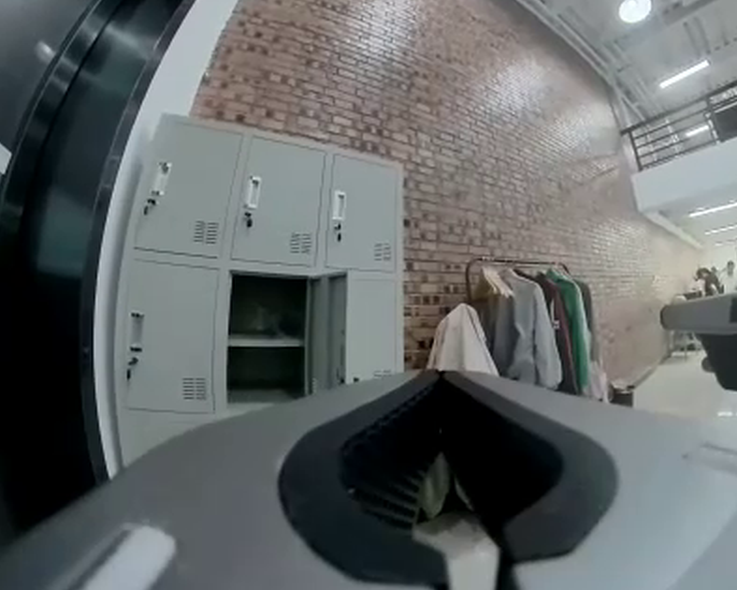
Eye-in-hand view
which nearer the spot at pixel x=187, y=414 vs the spot at pixel x=345, y=15: the spot at pixel x=187, y=414
the spot at pixel x=296, y=124 range from camera: 118 cm
depth to the spot at pixel x=173, y=184: 72 cm
the spot at pixel x=326, y=45 depth estimate: 121 cm
viewer distance to the spot at pixel x=169, y=265: 72 cm
the spot at pixel x=365, y=19 depth estimate: 129 cm
